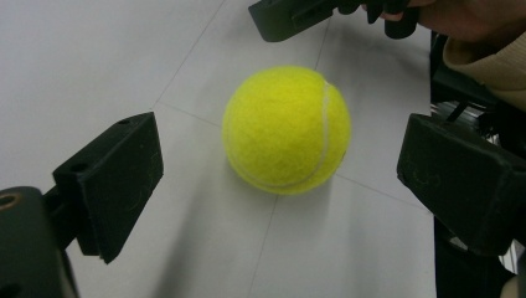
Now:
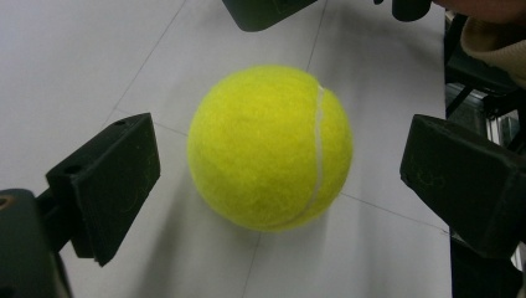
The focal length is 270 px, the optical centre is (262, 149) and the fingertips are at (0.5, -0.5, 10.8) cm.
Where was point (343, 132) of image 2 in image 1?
[343, 114]
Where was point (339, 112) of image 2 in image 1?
[340, 99]
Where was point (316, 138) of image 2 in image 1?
[324, 115]
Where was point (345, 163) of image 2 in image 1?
[345, 136]
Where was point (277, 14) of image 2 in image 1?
[293, 29]
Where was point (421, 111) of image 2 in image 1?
[415, 111]
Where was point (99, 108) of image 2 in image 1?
[145, 101]
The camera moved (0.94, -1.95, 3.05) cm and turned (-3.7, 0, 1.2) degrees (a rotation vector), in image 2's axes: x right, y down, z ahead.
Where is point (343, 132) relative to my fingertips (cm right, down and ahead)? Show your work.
Same point in image 1: (343, 114)
Lens distortion: small
Without the rotation = (343, 114) rotated by (3.7, 0, -1.2) degrees = (343, 94)
Disparity in y = 94 - 132 = -38 px
Pixels from centre = 94 - 149 = -55 px
Depth = (focal length * move down - pixels from centre * move ahead) / disparity = (270 * (-1.95) - (-55) * 3.05) / (-38) = (-526.5 - (-167.75)) / (-38) = -358.75 / (-38) = 9.4 cm
Right of the camera = (x - centre x) * depth / focal length = (343 - 262) * 9.4 / 270 = 2.8 cm
Down from the camera = (y - centre y) * depth / focal length = (132 - 149) * 9.4 / 270 = -0.6 cm
From the fingertips = (right, down, depth) - fingertips = (2.8, -0.6, 9.4) - (0.5, -0.5, 10.8) = (2.3, -0.1, -1.4) cm
Between the fingers? maybe
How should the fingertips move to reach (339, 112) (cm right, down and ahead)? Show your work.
Same point in image 1: (340, 99)
Lens distortion: small
Without the rotation = (340, 99) rotated by (3.7, 0, -1.2) degrees = (340, 79)
Disparity in y = 79 - 112 = -33 px
Pixels from centre = 79 - 149 = -70 px
Depth = (focal length * move down - pixels from centre * move ahead) / disparity = (270 * (-1.95) - (-70) * 3.05) / (-33) = (-526.5 - (-213.5)) / (-33) = -313 / (-33) = 9.5 cm
Right of the camera = (x - centre x) * depth / focal length = (339 - 262) * 9.5 / 270 = 2.7 cm
Down from the camera = (y - centre y) * depth / focal length = (112 - 149) * 9.5 / 270 = -1.3 cm
From the fingertips = (right, down, depth) - fingertips = (2.7, -1.3, 9.5) - (0.5, -0.5, 10.8) = (2.2, -0.8, -1.3) cm
Between the fingers? maybe
